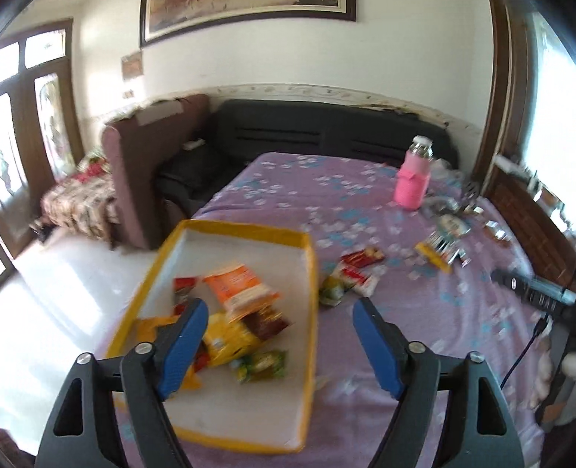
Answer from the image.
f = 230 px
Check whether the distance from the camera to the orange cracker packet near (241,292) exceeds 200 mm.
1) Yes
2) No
1

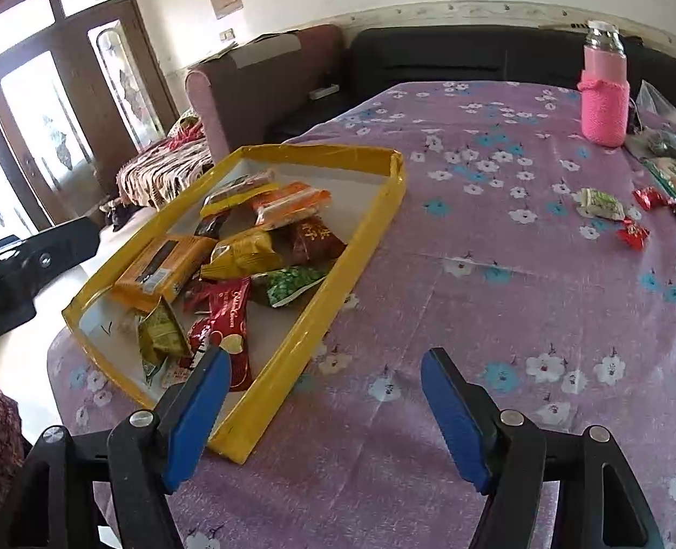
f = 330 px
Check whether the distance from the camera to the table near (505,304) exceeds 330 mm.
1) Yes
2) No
2

